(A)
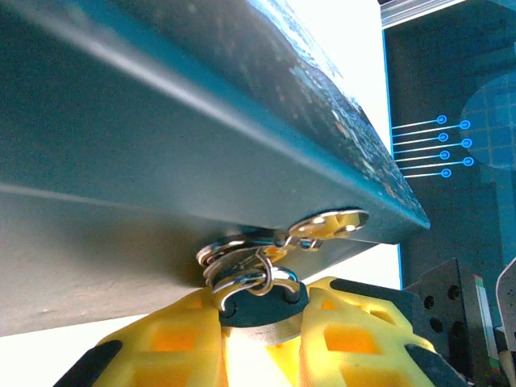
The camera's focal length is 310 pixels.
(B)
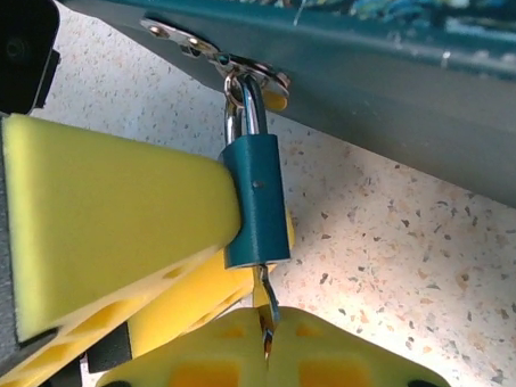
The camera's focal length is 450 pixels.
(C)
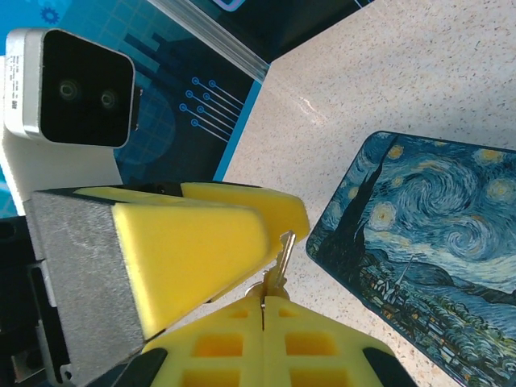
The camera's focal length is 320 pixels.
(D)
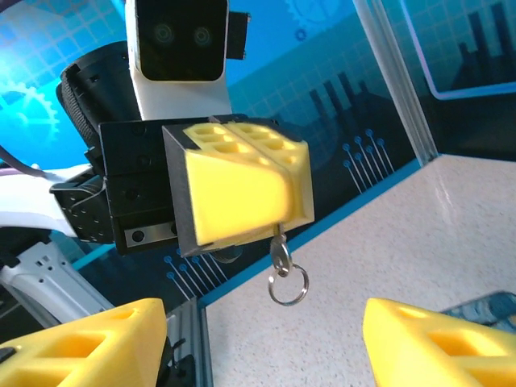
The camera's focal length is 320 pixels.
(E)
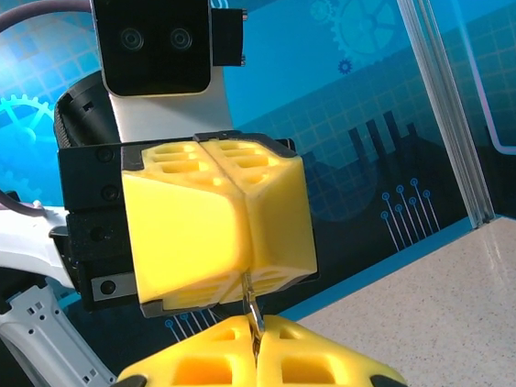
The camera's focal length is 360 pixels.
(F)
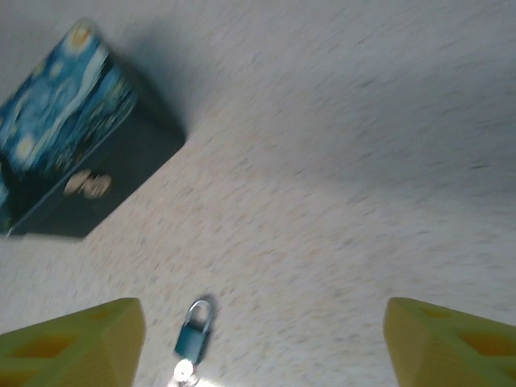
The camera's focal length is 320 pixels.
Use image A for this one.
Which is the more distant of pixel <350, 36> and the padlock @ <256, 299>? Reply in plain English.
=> Comparing how far pixel <350, 36> and the padlock @ <256, 299> are from the camera, the farther is pixel <350, 36>.
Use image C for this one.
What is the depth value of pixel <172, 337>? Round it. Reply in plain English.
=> Along the camera's viewing axis, pixel <172, 337> is 7 cm out.
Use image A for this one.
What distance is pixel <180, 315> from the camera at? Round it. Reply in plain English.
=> Seen from the camera, pixel <180, 315> lies at a depth of 7 cm.
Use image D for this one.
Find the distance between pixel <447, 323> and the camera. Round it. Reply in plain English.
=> Seen from the camera, pixel <447, 323> lies at a depth of 7 cm.
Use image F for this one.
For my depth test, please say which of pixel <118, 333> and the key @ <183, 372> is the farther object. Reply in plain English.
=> Between pixel <118, 333> and the key @ <183, 372>, the object deeper in the scene is the key @ <183, 372>.
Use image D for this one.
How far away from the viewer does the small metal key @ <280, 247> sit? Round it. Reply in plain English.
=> Looking through the camera, the small metal key @ <280, 247> is about 11 cm away.
